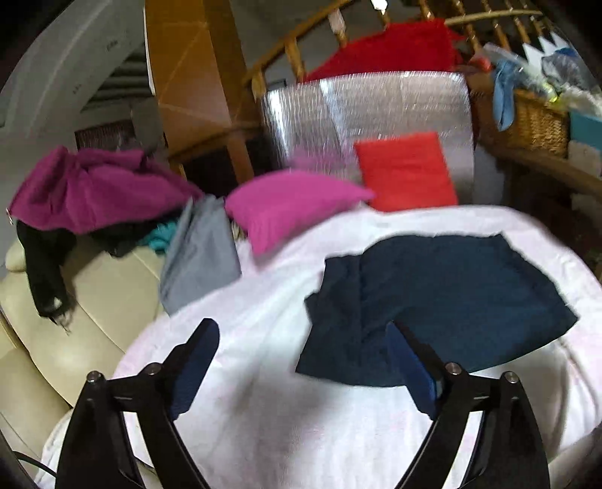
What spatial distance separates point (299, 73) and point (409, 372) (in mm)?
1193

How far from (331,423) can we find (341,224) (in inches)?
21.12

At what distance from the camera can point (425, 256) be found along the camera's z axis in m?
0.388

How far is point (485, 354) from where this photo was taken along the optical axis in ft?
0.748

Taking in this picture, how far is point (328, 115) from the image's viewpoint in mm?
889

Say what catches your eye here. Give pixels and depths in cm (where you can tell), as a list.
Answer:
- silver foil panel (369,109): 83.6 cm
- dark navy garment (451,293): 30.1 cm
- pink pillow (289,203): 60.8 cm
- wicker basket (534,124)
- white bedcover (263,394): 30.2 cm
- red pillow (406,169): 81.3 cm

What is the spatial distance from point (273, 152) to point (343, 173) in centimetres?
35.0

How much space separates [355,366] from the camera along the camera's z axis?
0.277 m

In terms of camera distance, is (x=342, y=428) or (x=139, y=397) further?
(x=342, y=428)

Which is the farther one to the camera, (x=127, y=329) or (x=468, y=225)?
(x=468, y=225)

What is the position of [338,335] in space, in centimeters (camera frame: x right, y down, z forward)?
(5.5, 11.1, 31.0)

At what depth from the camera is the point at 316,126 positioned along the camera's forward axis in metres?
0.928

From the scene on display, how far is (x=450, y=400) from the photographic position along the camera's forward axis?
52mm

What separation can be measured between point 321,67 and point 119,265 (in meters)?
1.099

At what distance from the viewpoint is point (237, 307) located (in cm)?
50.9

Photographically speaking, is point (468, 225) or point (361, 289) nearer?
point (361, 289)

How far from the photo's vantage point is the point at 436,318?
276mm

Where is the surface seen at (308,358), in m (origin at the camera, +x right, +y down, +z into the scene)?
(0.012, 0.139, 0.293)
